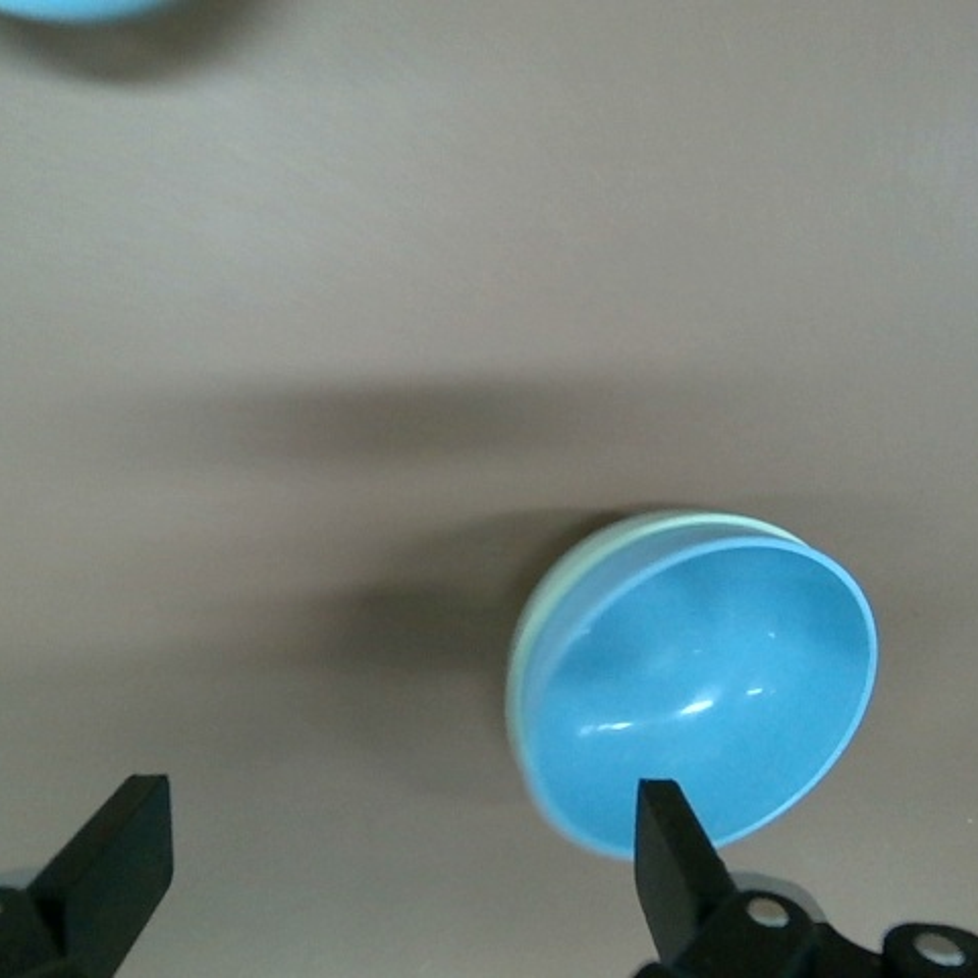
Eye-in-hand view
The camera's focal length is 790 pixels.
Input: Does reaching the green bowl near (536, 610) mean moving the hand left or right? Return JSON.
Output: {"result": "right"}
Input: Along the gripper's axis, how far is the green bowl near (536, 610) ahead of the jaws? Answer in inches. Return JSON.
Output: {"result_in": 5.2}
